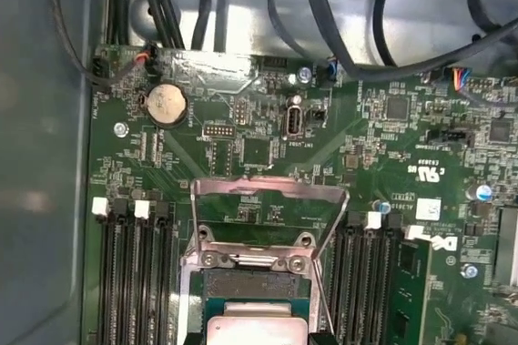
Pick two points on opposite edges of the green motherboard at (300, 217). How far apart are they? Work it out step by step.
Real span: about 22.9 cm
Edges: (86, 217), (499, 217)
Apparent span = 499 - 86 = 413 px
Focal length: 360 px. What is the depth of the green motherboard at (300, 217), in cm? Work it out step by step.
Distance from the camera = focal length * real span / apparent span = 360 * 22.9 / 413 = 20.0 cm
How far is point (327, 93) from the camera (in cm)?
19.5
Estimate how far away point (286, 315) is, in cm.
15.5
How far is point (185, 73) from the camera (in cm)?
19.2
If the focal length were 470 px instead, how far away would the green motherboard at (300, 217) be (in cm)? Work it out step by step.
Distance from the camera = focal length * real span / apparent span = 470 * 22.9 / 413 = 26.1 cm
